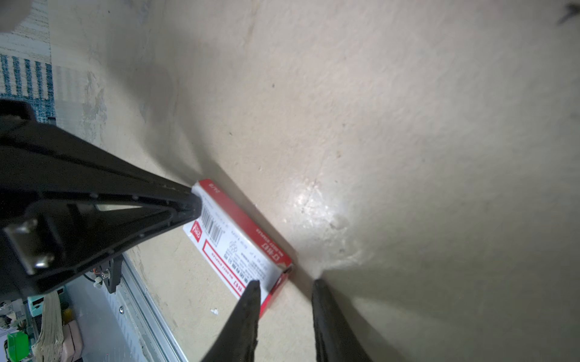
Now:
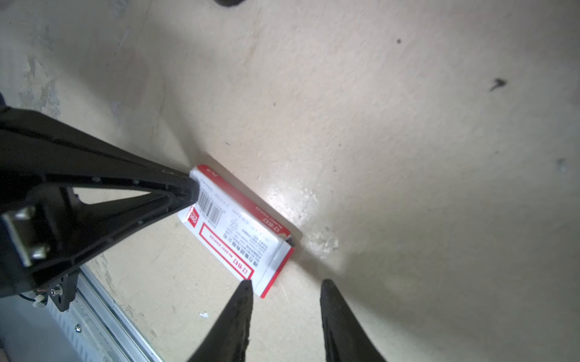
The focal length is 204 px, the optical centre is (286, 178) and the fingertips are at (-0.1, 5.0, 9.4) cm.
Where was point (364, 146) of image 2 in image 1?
[373, 123]
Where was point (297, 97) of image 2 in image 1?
[296, 74]
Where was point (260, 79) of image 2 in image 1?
[259, 60]
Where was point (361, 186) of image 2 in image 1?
[371, 173]
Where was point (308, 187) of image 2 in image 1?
[310, 177]
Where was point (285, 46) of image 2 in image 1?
[283, 18]
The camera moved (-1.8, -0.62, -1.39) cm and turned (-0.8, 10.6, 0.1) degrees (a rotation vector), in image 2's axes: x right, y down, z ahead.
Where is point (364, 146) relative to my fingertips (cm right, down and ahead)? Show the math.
In image 1: (373, 123)
Lens distortion: small
Without the rotation = (373, 123) rotated by (0.8, -10.6, -0.1) degrees = (331, 123)
Parallax in x = 331 - 364 = -33 px
Pixels from centre = 331 - 286 = 45 px
Depth = (focal length · move right - pixels from centre · move ahead) / parallax = (204 · (-1.8) - 45 · (-1.39)) / (-33) = (-367.2 - (-62.55)) / (-33) = -304.65 / (-33) = 9.2 cm
Right of the camera = (x - centre x) · depth / focal length = (364 - 286) · 9.2 / 204 = 3.5 cm
Down from the camera = (y - centre y) · depth / focal length = (146 - 178) · 9.2 / 204 = -1.4 cm
From the fingertips = (right, down, depth) - fingertips = (3.5, -1.4, 9.2) - (-0.1, 5.0, 9.4) = (3.6, -6.4, -0.2) cm
Would closing now pinch that exact spot? no
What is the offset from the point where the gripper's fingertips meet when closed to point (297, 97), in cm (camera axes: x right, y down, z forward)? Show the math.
In image 1: (296, 74)
Lens distortion: small
Without the rotation = (296, 74) rotated by (0.8, -10.6, -0.1) degrees = (258, 70)
Parallax in x = 258 - 297 = -39 px
Pixels from centre = 258 - 286 = -28 px
Depth = (focal length · move right - pixels from centre · move ahead) / parallax = (204 · (-1.8) - (-28) · (-1.39)) / (-39) = (-367.2 - 38.92) / (-39) = -406.12 / (-39) = 10.4 cm
Right of the camera ≈ 0.5 cm
Down from the camera ≈ -3.9 cm
From the fingertips = (right, down, depth) - fingertips = (0.5, -3.9, 10.4) - (-0.1, 5.0, 9.4) = (0.6, -8.9, 1.0) cm
Would closing now pinch that exact spot? no
